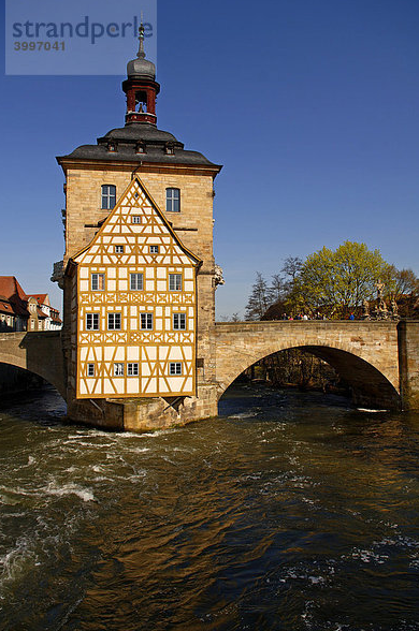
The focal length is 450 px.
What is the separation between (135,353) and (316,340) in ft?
34.6

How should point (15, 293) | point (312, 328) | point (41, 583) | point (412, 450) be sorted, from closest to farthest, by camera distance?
point (41, 583)
point (412, 450)
point (312, 328)
point (15, 293)

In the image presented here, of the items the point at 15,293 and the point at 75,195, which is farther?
the point at 15,293

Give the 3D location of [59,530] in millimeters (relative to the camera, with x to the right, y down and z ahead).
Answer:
(-3185, 4576, 9572)

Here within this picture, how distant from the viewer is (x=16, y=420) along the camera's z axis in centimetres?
2365

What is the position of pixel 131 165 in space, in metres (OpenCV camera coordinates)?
(-3.73, -7.18, 21.68)

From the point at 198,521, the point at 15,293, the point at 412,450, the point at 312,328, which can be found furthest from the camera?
the point at 15,293

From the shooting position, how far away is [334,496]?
11681mm

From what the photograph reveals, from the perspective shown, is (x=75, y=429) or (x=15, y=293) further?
(x=15, y=293)

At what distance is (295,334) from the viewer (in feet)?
78.7

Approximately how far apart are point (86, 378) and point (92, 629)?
12.7m

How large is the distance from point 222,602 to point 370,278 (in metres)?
32.2

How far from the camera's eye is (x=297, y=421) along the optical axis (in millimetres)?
22799

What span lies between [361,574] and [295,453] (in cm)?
815

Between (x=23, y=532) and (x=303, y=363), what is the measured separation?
31102 mm

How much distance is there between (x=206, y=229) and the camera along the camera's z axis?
74.7ft

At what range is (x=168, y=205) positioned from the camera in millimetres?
22490

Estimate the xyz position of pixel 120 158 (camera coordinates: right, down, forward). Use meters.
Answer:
(-4.26, -7.56, 21.74)

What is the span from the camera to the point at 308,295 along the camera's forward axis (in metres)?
36.9

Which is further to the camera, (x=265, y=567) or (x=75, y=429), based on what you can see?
(x=75, y=429)

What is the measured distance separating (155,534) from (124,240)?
41.3 ft

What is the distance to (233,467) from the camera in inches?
560

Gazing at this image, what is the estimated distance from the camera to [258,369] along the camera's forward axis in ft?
160
